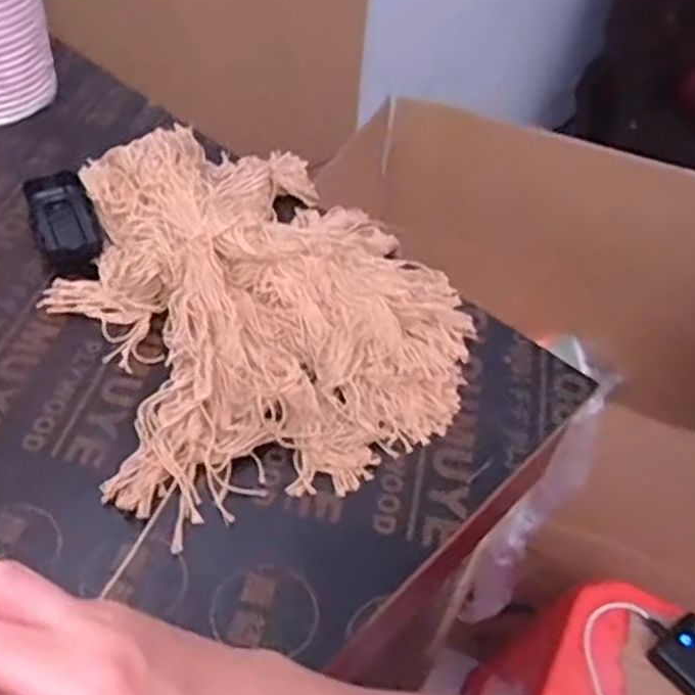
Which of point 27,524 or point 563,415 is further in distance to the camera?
point 563,415

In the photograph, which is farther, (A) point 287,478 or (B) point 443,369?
(B) point 443,369

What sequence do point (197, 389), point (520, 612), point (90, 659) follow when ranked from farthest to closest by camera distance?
1. point (520, 612)
2. point (197, 389)
3. point (90, 659)

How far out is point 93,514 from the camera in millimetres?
470

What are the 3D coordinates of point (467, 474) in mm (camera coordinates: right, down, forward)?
(83, 89, 520)

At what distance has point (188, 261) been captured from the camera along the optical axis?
587 millimetres

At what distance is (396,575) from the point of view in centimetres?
46.8

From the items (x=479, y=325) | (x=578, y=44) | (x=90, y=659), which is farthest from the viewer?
(x=578, y=44)

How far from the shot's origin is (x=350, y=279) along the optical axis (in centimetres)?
60.0

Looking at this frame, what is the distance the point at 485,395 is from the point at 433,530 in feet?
0.43

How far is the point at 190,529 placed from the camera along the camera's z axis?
46.7cm

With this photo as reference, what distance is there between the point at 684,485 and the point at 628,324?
2.138 ft

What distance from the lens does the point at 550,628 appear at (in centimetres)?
102.3

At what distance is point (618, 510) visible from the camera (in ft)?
2.83

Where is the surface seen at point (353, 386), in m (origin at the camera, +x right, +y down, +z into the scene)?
(0.003, 0.029, 0.541)

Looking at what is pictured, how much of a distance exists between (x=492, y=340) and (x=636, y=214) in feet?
2.25

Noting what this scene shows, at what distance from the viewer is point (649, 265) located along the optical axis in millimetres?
1263

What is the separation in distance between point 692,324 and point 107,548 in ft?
3.74

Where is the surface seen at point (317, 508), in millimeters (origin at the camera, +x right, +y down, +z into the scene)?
(-20, 107, 490)

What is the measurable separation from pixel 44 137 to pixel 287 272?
1.198ft

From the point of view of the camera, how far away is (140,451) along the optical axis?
49.3 cm

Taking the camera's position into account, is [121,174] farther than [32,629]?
Yes

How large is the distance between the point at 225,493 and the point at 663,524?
23.00 inches
